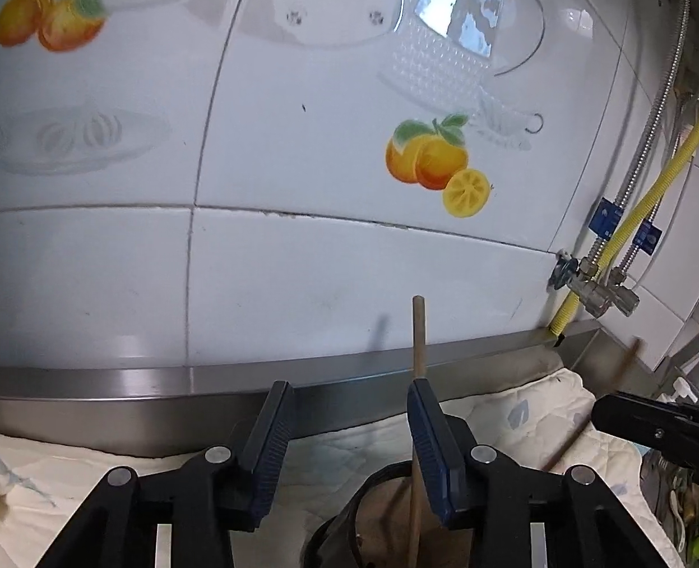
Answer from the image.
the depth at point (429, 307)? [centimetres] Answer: 28.1 centimetres.
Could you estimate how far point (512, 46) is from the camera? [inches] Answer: 6.8 inches.
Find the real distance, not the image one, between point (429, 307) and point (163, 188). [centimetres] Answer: 21.7 centimetres.
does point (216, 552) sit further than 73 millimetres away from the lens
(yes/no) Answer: No.
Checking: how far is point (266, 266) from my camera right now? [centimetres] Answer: 19.6 centimetres.
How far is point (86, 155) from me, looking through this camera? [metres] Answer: 0.117 metres.
